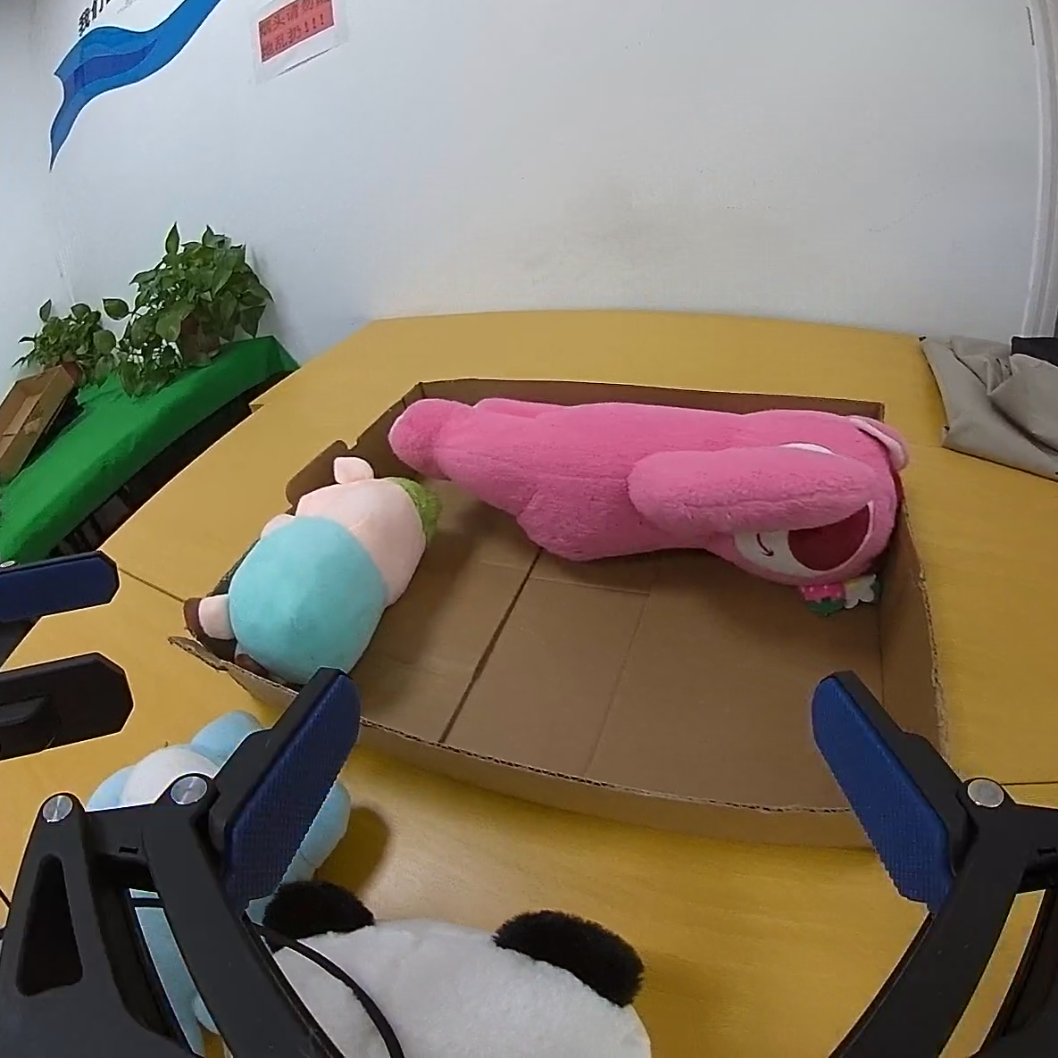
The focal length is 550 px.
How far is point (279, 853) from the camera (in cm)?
6.9
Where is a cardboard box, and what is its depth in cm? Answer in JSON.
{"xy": [645, 688], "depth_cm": 32.8}
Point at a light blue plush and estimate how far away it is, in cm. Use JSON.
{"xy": [307, 592], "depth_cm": 28.5}
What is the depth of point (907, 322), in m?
0.79
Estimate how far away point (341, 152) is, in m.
0.85
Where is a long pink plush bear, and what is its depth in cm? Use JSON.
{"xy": [794, 495], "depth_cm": 28.5}
